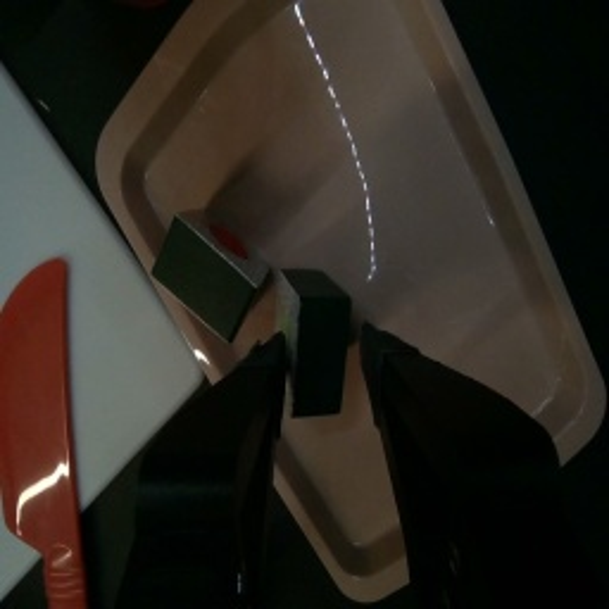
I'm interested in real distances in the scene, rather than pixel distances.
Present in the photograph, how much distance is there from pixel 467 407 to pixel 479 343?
10.2 centimetres

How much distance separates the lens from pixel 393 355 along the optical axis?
0.11 metres

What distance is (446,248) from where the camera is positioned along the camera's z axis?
168mm

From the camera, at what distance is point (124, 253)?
16.9 centimetres

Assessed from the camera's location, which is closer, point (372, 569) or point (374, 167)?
point (374, 167)

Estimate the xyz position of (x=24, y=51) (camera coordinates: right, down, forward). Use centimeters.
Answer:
(-12.0, -8.1, 15.7)

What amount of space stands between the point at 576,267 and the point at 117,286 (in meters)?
0.21

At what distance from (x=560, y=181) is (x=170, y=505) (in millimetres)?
182

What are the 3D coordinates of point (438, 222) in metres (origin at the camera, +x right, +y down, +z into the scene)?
(0.059, -0.028, 0.166)

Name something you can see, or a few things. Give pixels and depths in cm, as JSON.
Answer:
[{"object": "pink tray", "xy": [403, 193], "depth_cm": 16.4}]

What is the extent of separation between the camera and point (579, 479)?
0.19 meters

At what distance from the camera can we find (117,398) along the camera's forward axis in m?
0.18

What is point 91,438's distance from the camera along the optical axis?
0.18 m

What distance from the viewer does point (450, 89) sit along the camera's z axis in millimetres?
151

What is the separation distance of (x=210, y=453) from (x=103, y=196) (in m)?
0.12

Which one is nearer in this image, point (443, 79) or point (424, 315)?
point (443, 79)

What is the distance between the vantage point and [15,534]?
190mm

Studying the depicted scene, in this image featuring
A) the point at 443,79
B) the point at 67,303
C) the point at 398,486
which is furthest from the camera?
the point at 67,303
